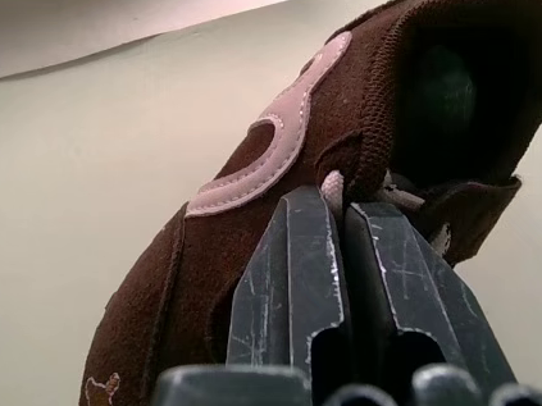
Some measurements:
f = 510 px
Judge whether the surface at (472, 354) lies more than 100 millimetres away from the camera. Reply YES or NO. NO.
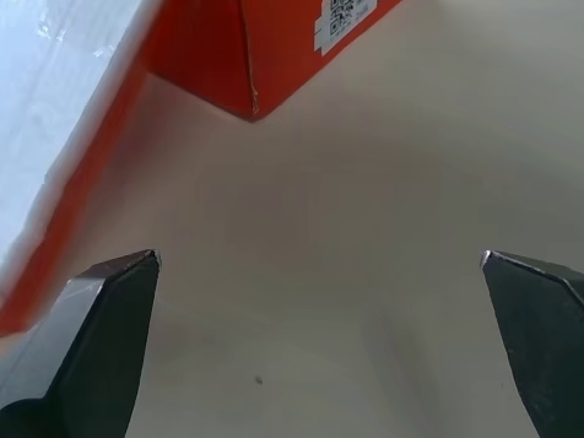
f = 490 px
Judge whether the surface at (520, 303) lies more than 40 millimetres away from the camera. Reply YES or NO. YES.
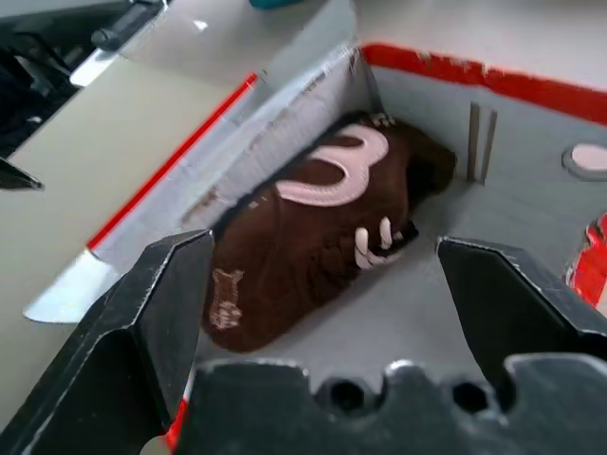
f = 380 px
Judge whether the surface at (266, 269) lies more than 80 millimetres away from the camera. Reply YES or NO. YES.
